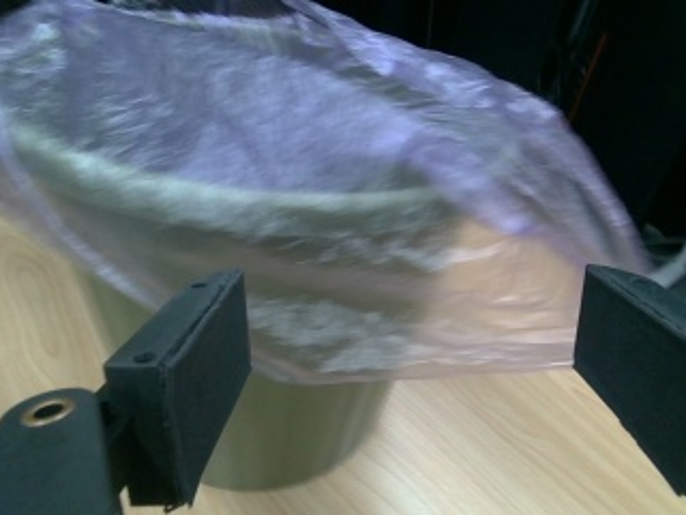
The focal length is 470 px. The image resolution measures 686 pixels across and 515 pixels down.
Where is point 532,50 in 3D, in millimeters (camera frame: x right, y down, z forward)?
(603, -657, 1437)

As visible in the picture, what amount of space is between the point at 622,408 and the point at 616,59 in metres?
2.08

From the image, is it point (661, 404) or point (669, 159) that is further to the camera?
point (669, 159)

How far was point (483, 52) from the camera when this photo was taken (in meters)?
1.54

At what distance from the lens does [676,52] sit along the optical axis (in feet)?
4.70

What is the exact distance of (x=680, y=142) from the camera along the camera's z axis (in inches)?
55.28

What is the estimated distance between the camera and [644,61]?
5.157ft

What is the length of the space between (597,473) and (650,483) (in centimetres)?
3.7

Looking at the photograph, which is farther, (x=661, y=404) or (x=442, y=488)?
(x=442, y=488)

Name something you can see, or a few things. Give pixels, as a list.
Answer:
- bag (273,215)

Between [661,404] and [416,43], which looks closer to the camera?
[661,404]

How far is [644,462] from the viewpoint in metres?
0.30

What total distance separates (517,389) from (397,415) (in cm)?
9.9

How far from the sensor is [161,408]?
65 mm

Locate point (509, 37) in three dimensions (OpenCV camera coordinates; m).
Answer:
(0.537, -0.709, 1.465)

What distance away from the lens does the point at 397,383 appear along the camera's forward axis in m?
0.33

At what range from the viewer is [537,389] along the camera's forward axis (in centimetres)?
34.3

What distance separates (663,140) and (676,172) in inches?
5.78
